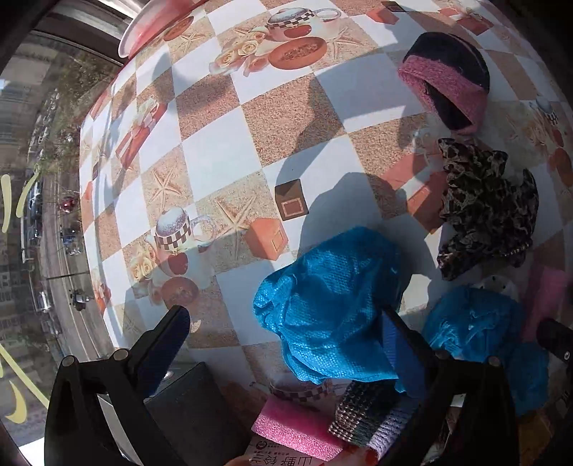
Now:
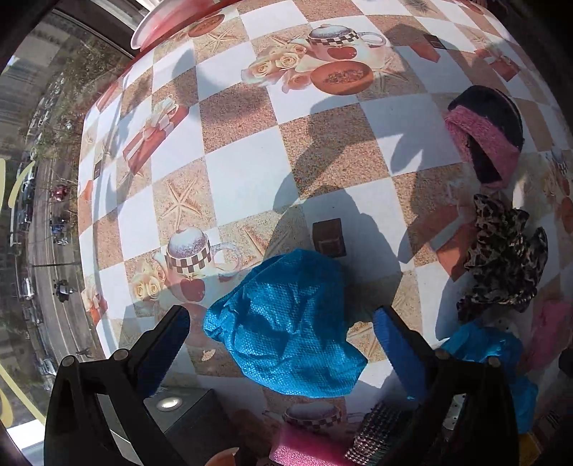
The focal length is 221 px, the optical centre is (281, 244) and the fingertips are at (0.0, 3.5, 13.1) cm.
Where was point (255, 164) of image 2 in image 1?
[222, 143]
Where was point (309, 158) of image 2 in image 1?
[268, 129]
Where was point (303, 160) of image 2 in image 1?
[263, 131]
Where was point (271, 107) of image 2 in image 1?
[234, 90]
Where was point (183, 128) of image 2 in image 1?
[163, 122]
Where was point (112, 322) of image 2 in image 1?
[116, 308]
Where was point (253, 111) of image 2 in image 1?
[219, 97]
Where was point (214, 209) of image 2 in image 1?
[191, 188]
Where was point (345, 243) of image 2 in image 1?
[306, 202]
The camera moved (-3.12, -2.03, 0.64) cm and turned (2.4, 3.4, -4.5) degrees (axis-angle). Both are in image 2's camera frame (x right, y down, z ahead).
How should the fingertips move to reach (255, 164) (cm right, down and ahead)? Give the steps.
Same point in image 1: (222, 143)
Lens distortion: too large to triangulate
Depth ~ 15.4 cm
Right of the camera ~ -1.9 cm
Down from the camera ~ -5.9 cm
Offset = (right, down, depth) - fingertips = (-1.9, -5.9, 15.4) - (0.0, 3.5, 13.1) = (-1.9, -9.4, 2.3) cm
Between the fingers? no
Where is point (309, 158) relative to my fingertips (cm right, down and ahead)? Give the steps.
Same point in image 1: (268, 129)
Lens distortion: large, but it has little effect on this depth
With the camera's turn undone = (268, 129) rotated by (-2.4, -3.4, 4.5) degrees = (264, 139)
Disparity in x = 264 - 309 = -45 px
Pixels from centre = 264 - 281 = -17 px
Depth = (focal length * move right - pixels from centre * move ahead) / disparity = (221 * (-3.12) - (-17) * 0.64) / (-45) = (-689.52 - (-10.88)) / (-45) = -678.64 / (-45) = 15.1 cm
Right of the camera ~ 2.1 cm
Down from the camera ~ -6.3 cm
Offset = (right, down, depth) - fingertips = (2.1, -6.3, 15.1) - (0.0, 3.5, 13.1) = (2.1, -9.8, 2.0) cm
Between the fingers? no
